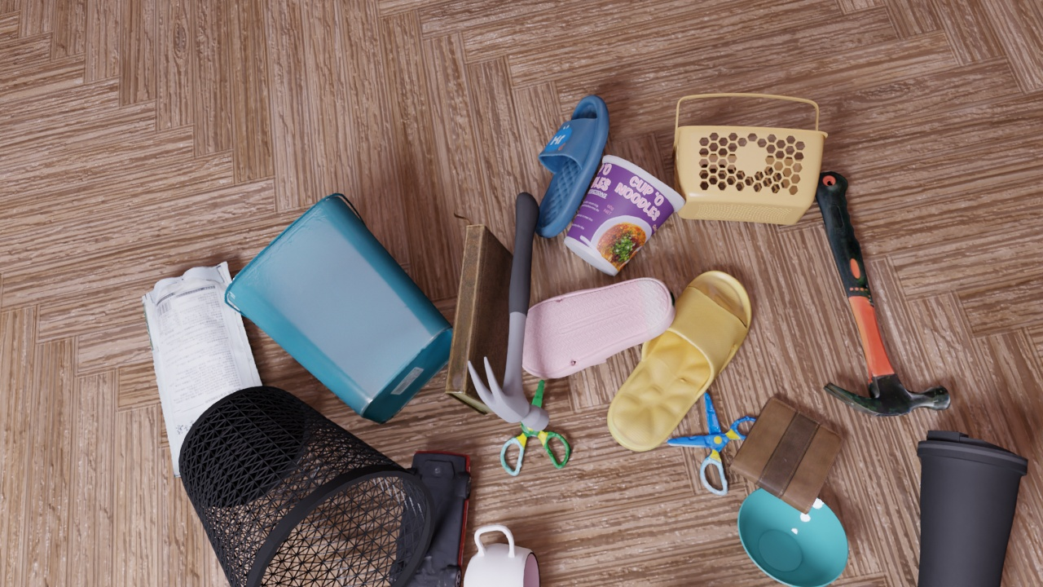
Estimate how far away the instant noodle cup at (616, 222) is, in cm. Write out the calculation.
Edges: (648, 172), (589, 264)
Real span across the view ≈ 14.2 cm
Span in the image = √((648 - 589)² + (264 - 172)²) = 109 px
Focal length ≈ 750 px
Distance from the camera = focal length · real span / span in the image = 750 · 14.2 / 109 = 97.7 cm
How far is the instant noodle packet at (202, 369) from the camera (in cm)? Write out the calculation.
Edges: (144, 294), (178, 476)
Real span across the view ≈ 25.4 cm
Span in the image = √((178 - 144)² + (476 - 294)²) = 185 px
Distance from the camera = focal length · real span / span in the image = 750 · 25.4 / 185 = 103.0 cm
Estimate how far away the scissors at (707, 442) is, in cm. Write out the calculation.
Edges: (751, 416), (710, 492)
Real span across the view ≈ 10.6 cm
Span in the image = √((751 - 710)² + (492 - 416)²) = 86 px
Distance from the camera = focal length · real span / span in the image = 750 · 10.6 / 86 = 92.4 cm
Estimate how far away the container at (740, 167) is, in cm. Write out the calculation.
Edges: (674, 156), (822, 156)
Real span across the view ≈ 19.5 cm
Span in the image = 822 - 674 = 148 px
Distance from the camera = focal length · real span / span in the image = 750 · 19.5 / 148 = 98.8 cm
